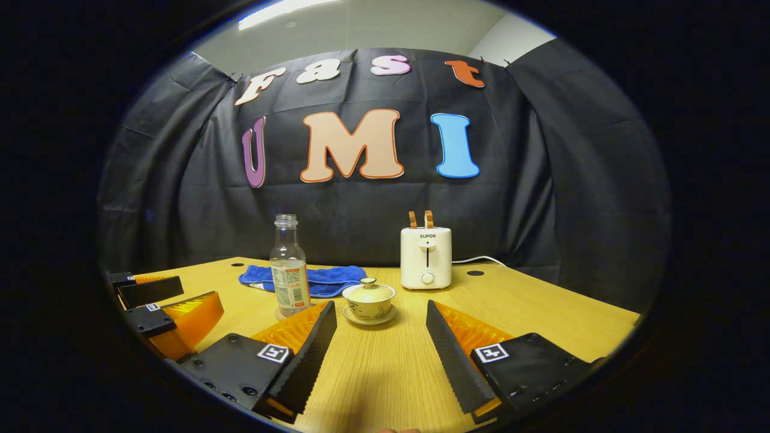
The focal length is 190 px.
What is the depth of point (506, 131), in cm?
62.3
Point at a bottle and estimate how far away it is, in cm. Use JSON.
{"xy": [287, 254], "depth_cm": 29.2}
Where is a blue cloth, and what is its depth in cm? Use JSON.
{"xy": [327, 280], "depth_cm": 45.4}
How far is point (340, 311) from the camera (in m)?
0.34
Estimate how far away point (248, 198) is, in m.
0.71
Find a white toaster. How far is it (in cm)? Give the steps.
Location: (426, 242)
Endpoints: (400, 258), (451, 258)
Size in the image = 451 - 400 = 51 px
Physical size ≈ 12.8 cm
Depth = focal length * physical size / size in the image = 190 * 12.8 / 51 = 47.7 cm
